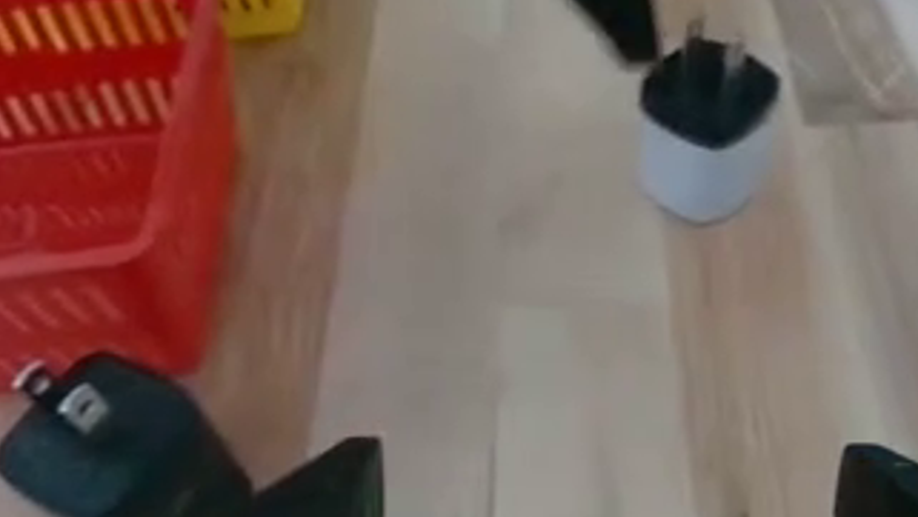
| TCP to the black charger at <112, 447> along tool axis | 60 mm |
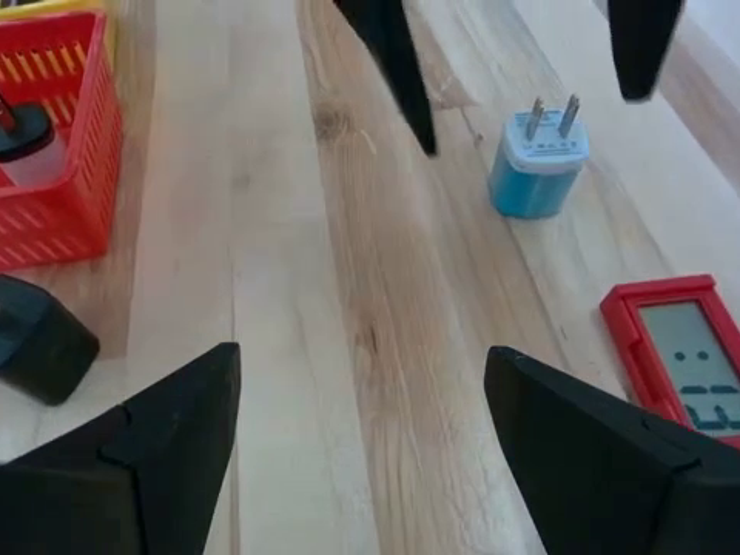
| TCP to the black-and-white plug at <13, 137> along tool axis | 131 mm |
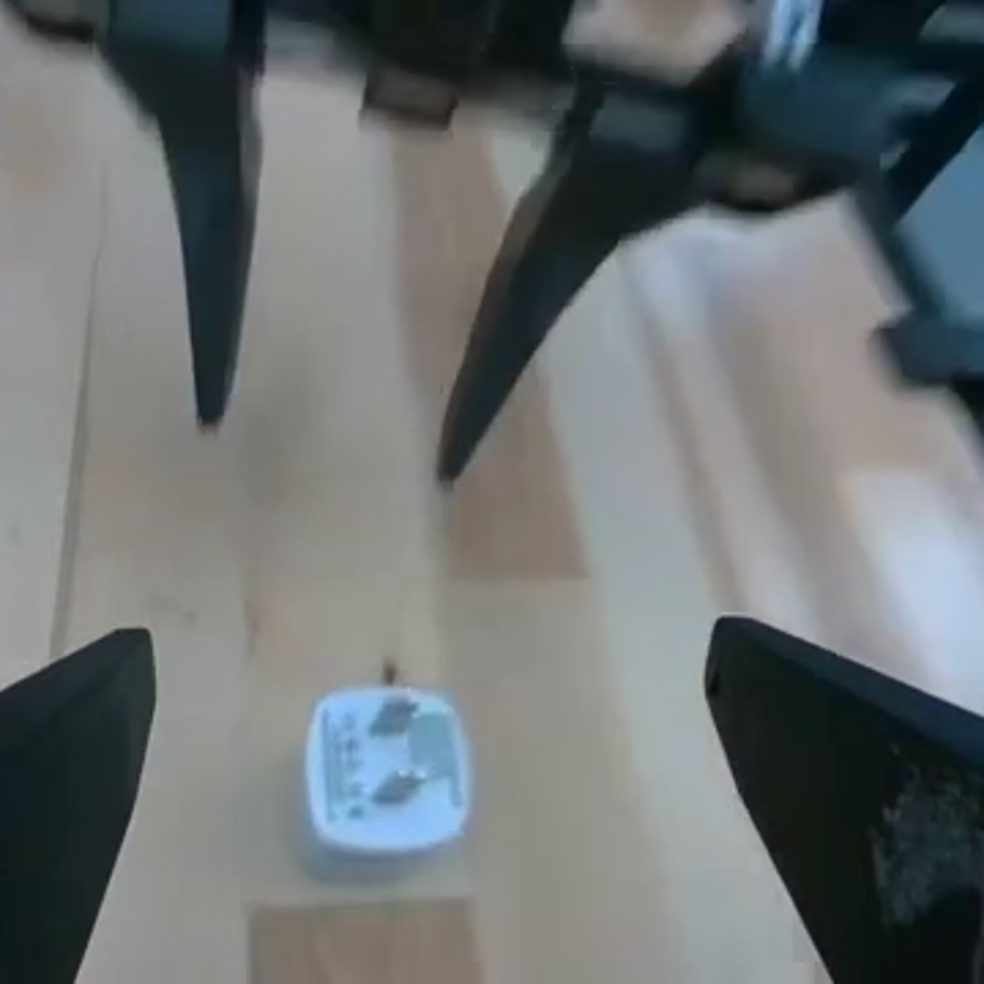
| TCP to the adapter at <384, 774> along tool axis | 38 mm |
